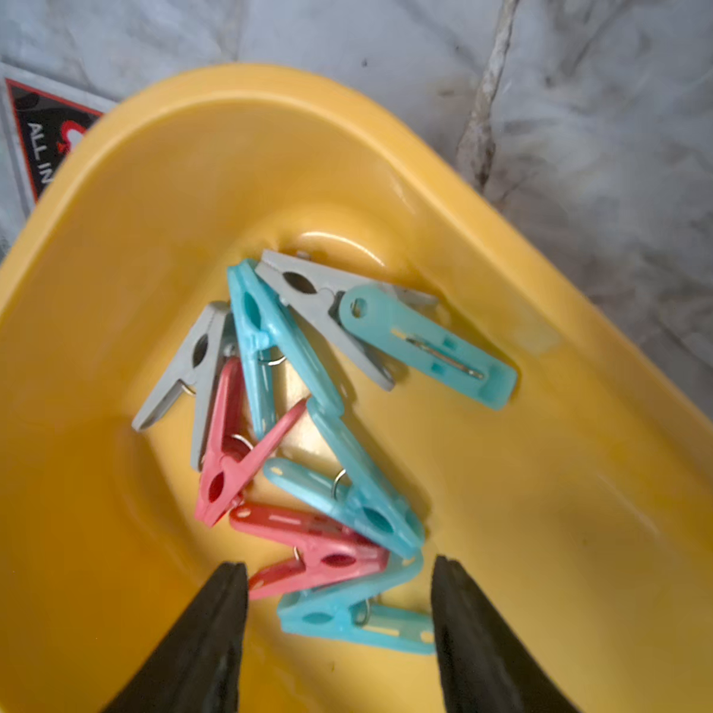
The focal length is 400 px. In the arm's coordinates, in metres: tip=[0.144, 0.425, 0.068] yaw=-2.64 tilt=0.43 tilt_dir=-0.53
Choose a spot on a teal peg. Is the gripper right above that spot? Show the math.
Teal peg: at (353, 618)
Going straight down, the gripper lands at: (368, 513)
Error right in the picture: about -0.005 m
Error up in the picture: about -0.037 m
Picture right, in the arm's axes = (cos(yaw), sin(yaw)) = (cos(-2.64), sin(-2.64)) = (-0.877, -0.481)
Picture up, in the arm's axes = (-sin(yaw), cos(yaw)) = (0.481, -0.877)
Move = error right * picture right + error up * picture up = -0.005 * (-0.877, -0.481) + (-0.037) * (0.481, -0.877) = (-0.013, 0.035) m
Target = tip + move = (0.144, 0.425) + (-0.013, 0.035) = (0.131, 0.460) m
Distance to move = sqrt((-0.013)^2 + 0.035^2) = 0.037 m
Lined up (within 0.02 m)? 0.037 >= 0.02, so no
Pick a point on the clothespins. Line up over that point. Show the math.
Clothespins: at (358, 465)
Going straight down, the gripper lands at: (368, 513)
Error right in the picture: about -0.003 m
Error up in the picture: about 0.014 m
Picture right, in the arm's axes = (cos(yaw), sin(yaw)) = (cos(-2.64), sin(-2.64)) = (-0.877, -0.481)
Picture up, in the arm's axes = (-sin(yaw), cos(yaw)) = (0.481, -0.877)
Move = error right * picture right + error up * picture up = -0.003 * (-0.877, -0.481) + 0.014 * (0.481, -0.877) = (0.009, -0.011) m
Target = tip + move = (0.144, 0.425) + (0.009, -0.011) = (0.153, 0.414) m
Distance to move = sqrt(0.009^2 + (-0.011)^2) = 0.014 m
Already lined up (within 0.02 m)? 0.014 < 0.02, so yes
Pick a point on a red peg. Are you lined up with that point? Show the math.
Red peg: at (309, 550)
Going straight down, the gripper lands at: (368, 513)
Error right in the picture: about -0.019 m
Error up in the picture: about -0.014 m
Picture right, in the arm's axes = (cos(yaw), sin(yaw)) = (cos(-2.64), sin(-2.64)) = (-0.877, -0.481)
Picture up, in the arm's axes = (-sin(yaw), cos(yaw)) = (0.481, -0.877)
Move = error right * picture right + error up * picture up = -0.019 * (-0.877, -0.481) + (-0.014) * (0.481, -0.877) = (0.010, 0.021) m
Target = tip + move = (0.144, 0.425) + (0.010, 0.021) = (0.154, 0.446) m
Distance to move = sqrt(0.010^2 + 0.021^2) = 0.023 m
Lined up (within 0.02 m)? 0.023 >= 0.02, so no
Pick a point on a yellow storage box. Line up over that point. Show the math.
Yellow storage box: at (57, 371)
Going straight down, the gripper lands at: (368, 513)
Error right in the picture: about -0.082 m
Error up in the picture: about 0.044 m
Picture right, in the arm's axes = (cos(yaw), sin(yaw)) = (cos(-2.64), sin(-2.64)) = (-0.877, -0.481)
Picture up, in the arm's axes = (-sin(yaw), cos(yaw)) = (0.481, -0.877)
Move = error right * picture right + error up * picture up = -0.082 * (-0.877, -0.481) + 0.044 * (0.481, -0.877) = (0.093, 0.001) m
Target = tip + move = (0.144, 0.425) + (0.093, 0.001) = (0.237, 0.426) m
Distance to move = sqrt(0.093^2 + 0.001^2) = 0.093 m
Already lined up (within 0.02 m)? 0.093 >= 0.02, so no
